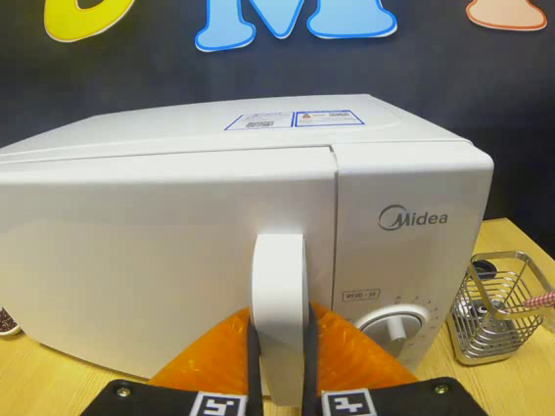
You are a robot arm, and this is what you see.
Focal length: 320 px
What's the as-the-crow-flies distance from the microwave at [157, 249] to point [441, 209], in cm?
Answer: 13.1 cm
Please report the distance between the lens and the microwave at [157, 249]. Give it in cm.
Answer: 14.5 cm
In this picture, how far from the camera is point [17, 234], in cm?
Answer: 15.4 cm
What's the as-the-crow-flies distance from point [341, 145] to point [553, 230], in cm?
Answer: 61.8 cm
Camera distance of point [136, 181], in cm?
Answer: 12.8 cm
